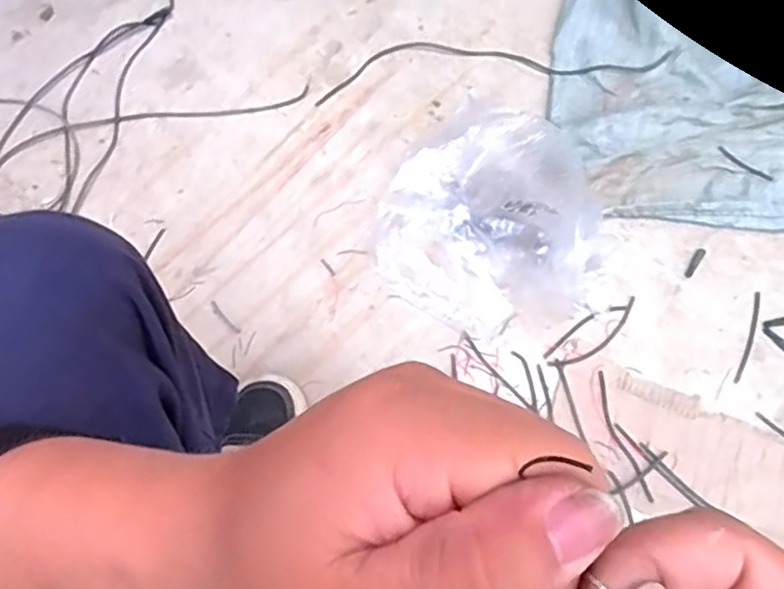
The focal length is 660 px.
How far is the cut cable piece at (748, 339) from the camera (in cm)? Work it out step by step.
Edges: (759, 292), (737, 383)
Physical size ~ 10.8 cm
Size in pixels = sqrt((759 - 737)**2 + (383 - 292)**2) = 94 px
Depth = focal length * physical size / size in pixels = 660 * 10.8 / 94 = 75.8 cm
